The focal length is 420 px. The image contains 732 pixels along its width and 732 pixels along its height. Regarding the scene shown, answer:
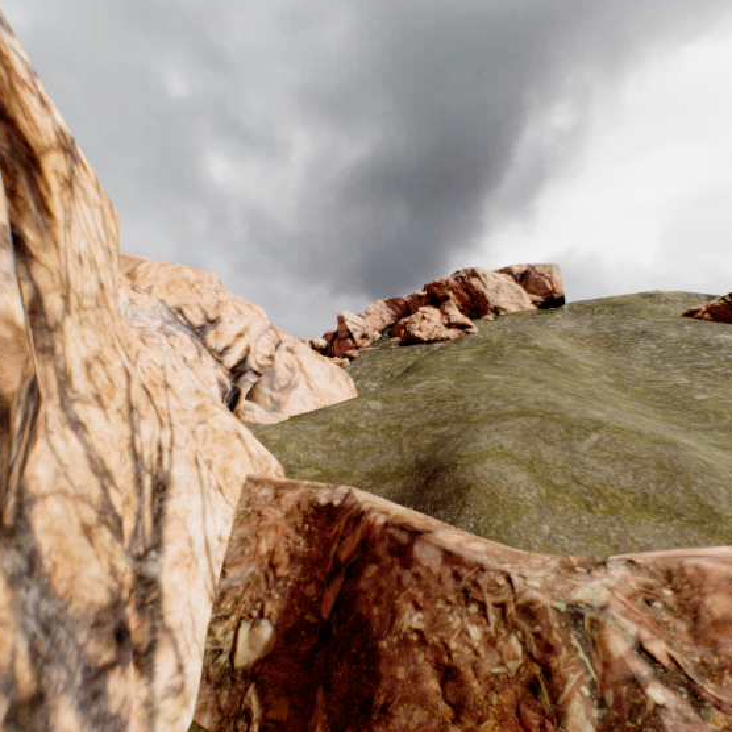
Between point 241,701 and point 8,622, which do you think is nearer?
point 8,622

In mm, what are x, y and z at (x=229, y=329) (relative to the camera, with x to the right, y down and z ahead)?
(-5806, -1544, 18327)

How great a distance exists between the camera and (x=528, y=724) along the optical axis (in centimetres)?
422

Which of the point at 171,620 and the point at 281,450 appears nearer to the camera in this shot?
the point at 171,620

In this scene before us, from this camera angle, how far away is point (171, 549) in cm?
758

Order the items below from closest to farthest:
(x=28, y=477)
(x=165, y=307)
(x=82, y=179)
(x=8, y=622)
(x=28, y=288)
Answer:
(x=8, y=622) < (x=28, y=477) < (x=28, y=288) < (x=82, y=179) < (x=165, y=307)

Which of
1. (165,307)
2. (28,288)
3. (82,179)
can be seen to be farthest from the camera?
(165,307)

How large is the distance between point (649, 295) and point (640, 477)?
2876 inches

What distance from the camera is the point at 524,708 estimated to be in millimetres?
4323

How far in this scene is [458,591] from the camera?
5.48 meters

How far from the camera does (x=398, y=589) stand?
227 inches

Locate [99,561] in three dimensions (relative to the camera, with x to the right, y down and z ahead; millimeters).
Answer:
(-2947, 2173, 4788)

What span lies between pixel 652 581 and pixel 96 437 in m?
7.42

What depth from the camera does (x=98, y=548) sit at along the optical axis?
485 cm

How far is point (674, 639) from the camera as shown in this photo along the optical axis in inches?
175

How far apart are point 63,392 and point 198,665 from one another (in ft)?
16.3

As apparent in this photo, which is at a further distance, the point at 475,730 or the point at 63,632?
the point at 475,730

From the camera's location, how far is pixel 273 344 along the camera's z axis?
22132 mm

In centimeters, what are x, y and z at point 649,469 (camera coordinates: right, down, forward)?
(663, 241, 956)

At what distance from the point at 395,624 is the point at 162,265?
55.1 feet

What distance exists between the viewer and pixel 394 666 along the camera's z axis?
16.8 feet

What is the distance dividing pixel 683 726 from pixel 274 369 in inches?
833

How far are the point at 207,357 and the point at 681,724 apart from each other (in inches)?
644
